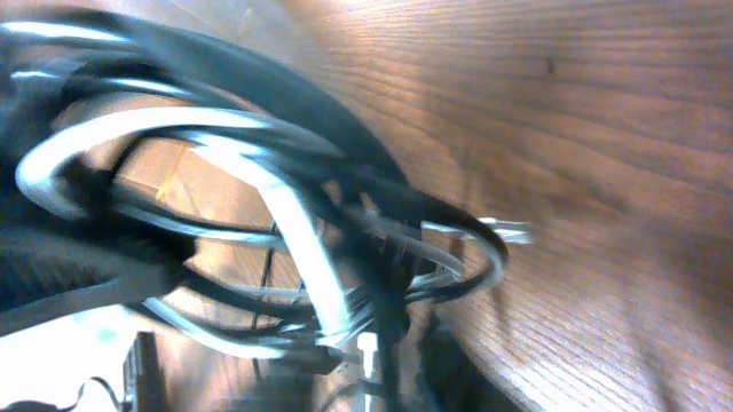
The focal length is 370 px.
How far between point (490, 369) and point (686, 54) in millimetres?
177

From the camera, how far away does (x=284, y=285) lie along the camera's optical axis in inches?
13.08

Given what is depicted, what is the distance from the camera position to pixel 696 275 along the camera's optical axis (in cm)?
13.2

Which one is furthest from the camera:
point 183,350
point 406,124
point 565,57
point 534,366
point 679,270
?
point 183,350

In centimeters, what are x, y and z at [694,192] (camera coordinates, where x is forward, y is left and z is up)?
(14.0, -12.6, 0.4)

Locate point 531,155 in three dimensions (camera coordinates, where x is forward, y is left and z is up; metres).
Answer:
(0.196, -0.090, 0.026)

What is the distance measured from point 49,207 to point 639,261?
196 mm

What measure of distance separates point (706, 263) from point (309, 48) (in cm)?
46.3

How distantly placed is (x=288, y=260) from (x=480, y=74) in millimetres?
224

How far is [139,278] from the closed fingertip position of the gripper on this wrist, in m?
0.062

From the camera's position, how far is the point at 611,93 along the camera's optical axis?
17.6 centimetres

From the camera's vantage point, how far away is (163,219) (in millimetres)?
103

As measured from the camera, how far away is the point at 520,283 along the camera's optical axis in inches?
7.00

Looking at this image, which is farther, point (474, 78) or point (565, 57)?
point (474, 78)

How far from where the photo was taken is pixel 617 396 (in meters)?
0.136

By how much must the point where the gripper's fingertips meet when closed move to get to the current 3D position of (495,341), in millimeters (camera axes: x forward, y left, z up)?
(83, -64, -31)

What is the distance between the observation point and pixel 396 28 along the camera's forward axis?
34.3cm

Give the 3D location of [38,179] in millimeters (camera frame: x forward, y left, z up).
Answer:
(89, 78, 6)

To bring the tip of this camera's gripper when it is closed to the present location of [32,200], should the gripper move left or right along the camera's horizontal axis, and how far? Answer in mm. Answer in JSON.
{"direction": "left", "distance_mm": 81}

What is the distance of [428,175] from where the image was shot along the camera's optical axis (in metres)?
0.247

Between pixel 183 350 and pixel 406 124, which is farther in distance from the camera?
pixel 183 350

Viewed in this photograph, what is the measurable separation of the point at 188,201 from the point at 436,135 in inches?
21.48

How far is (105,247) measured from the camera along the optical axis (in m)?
0.094

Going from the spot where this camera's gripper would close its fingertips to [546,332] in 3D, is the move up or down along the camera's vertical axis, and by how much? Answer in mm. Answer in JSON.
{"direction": "down", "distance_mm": 21}

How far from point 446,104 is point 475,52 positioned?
41 millimetres

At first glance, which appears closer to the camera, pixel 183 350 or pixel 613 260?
pixel 613 260

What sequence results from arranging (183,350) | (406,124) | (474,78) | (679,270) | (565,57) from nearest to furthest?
(679,270) < (565,57) < (474,78) < (406,124) < (183,350)
